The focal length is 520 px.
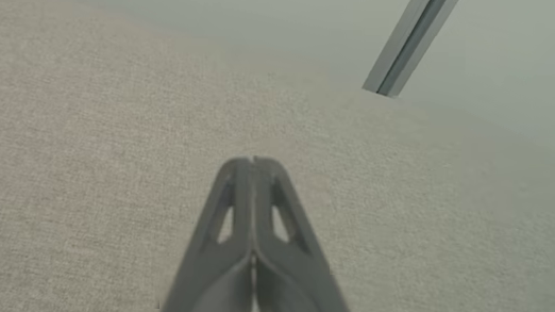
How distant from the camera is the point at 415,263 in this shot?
315mm

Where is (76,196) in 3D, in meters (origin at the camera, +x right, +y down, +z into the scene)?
(-0.100, 0.020, 0.257)

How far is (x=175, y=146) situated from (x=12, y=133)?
91 mm

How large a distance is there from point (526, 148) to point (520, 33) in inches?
13.84

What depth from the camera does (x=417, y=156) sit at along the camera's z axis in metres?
0.427

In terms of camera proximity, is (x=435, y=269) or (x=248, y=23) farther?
(x=248, y=23)

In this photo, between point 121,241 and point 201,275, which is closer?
point 201,275

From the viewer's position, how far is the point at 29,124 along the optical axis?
0.285 metres

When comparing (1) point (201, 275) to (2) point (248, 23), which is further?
(2) point (248, 23)

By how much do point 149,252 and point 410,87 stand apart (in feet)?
2.326

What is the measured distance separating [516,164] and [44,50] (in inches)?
16.53

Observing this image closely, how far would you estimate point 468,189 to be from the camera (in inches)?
16.24

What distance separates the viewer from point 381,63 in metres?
0.838

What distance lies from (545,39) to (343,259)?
28.14 inches

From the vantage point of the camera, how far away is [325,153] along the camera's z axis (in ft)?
1.224

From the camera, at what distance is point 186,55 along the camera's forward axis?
1.413 feet

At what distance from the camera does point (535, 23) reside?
82.1 centimetres

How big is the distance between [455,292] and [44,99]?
26.8 cm

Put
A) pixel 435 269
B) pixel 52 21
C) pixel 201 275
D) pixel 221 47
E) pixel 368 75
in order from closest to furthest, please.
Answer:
pixel 201 275, pixel 435 269, pixel 52 21, pixel 221 47, pixel 368 75

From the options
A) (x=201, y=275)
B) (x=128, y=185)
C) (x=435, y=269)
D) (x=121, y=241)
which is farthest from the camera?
(x=435, y=269)

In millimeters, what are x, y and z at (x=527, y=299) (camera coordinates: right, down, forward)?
(154, 89, 329)

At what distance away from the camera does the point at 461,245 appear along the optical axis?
34.8 centimetres

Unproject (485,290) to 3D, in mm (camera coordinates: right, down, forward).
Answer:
(125, 81, 321)
